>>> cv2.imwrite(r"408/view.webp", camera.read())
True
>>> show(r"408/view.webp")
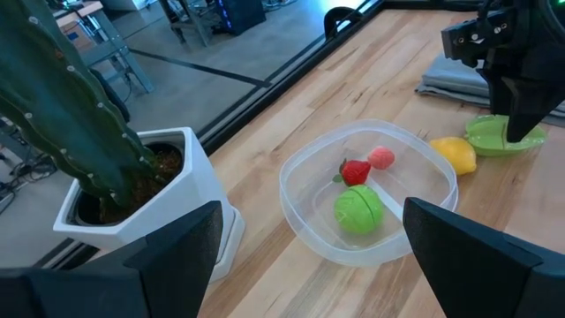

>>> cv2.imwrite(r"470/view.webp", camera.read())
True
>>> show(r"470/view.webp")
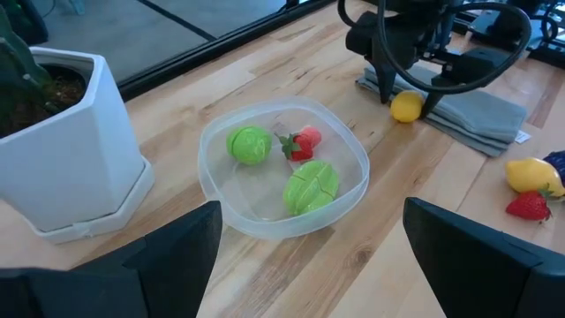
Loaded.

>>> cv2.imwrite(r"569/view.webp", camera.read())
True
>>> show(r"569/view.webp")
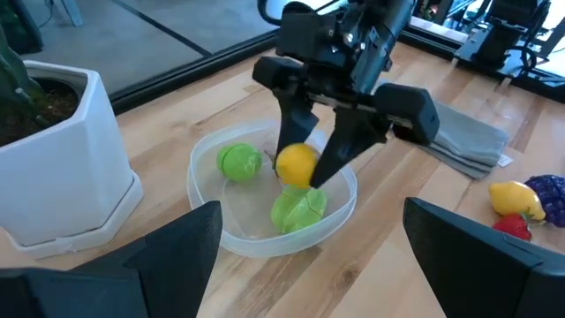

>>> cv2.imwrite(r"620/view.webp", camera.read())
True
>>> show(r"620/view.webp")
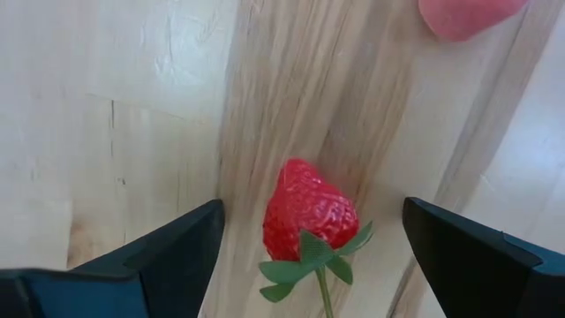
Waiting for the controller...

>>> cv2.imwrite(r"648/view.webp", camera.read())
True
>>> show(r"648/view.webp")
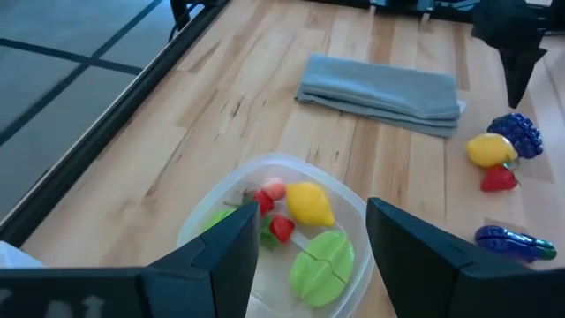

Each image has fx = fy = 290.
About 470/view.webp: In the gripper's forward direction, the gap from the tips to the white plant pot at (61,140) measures 10.9cm.
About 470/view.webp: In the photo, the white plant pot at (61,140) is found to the left of the gripper.
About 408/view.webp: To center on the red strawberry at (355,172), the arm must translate right.
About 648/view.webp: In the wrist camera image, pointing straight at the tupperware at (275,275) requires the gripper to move down.
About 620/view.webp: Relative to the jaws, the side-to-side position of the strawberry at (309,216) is 0.3cm left.
